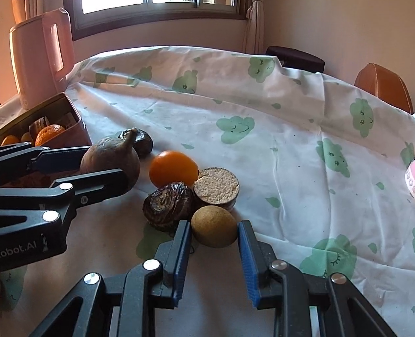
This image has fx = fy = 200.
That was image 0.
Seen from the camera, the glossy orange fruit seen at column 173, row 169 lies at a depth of 16 centimetres.
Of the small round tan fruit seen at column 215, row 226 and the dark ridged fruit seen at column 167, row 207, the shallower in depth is the small round tan fruit.
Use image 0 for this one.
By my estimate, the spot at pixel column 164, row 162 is 16 centimetres from the camera.
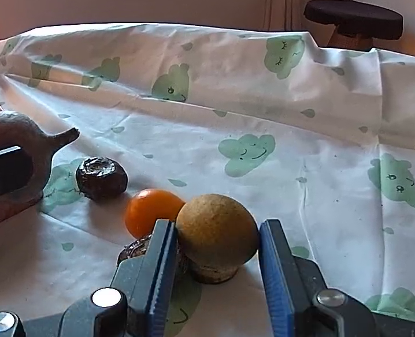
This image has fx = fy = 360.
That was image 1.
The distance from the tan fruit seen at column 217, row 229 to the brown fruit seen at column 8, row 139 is 10 centimetres.
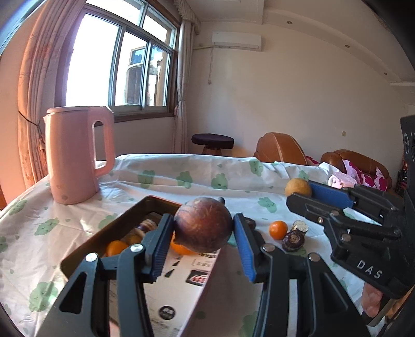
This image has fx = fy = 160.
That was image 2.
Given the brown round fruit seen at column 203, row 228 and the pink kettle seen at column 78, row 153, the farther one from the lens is the pink kettle.
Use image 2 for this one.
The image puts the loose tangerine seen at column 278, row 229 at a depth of 24 centimetres.
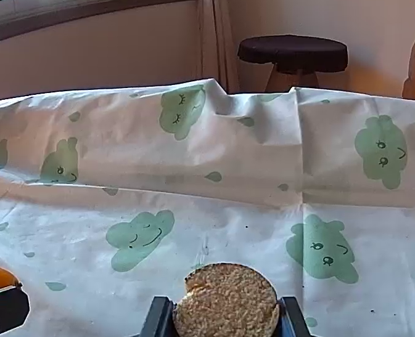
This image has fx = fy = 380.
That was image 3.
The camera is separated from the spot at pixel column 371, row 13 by 198 centimetres.
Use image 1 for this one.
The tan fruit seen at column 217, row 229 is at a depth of 11 centimetres.
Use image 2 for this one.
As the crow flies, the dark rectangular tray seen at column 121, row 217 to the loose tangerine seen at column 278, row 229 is 25 centimetres.
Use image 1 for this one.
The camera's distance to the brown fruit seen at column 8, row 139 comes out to 14 centimetres.
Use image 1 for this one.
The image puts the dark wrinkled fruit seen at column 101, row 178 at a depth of 24 centimetres.
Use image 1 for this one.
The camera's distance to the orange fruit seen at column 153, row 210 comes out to 20 centimetres.
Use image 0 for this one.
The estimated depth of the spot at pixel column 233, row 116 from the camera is 25 centimetres.
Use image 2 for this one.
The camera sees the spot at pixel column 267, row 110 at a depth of 217 centimetres.
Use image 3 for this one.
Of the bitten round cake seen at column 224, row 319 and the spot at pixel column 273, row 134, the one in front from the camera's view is the bitten round cake seen at column 224, row 319.
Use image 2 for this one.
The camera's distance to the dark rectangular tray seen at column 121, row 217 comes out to 21 centimetres.
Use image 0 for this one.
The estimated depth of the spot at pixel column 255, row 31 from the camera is 174 centimetres.
